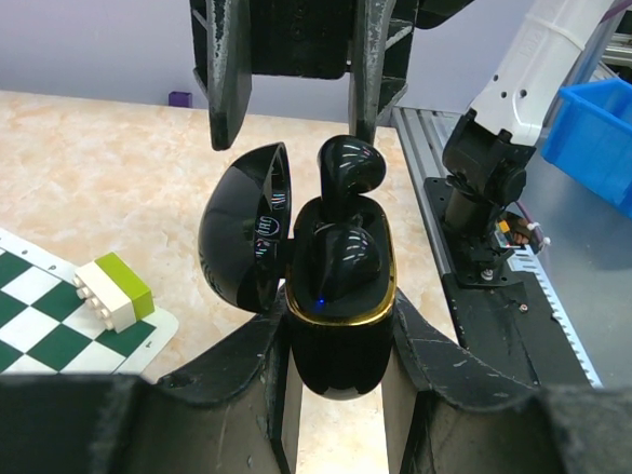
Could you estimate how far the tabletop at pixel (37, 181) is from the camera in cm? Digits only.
57.1
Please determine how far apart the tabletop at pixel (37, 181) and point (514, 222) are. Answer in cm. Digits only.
59.8
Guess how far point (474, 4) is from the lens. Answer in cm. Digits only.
70.0
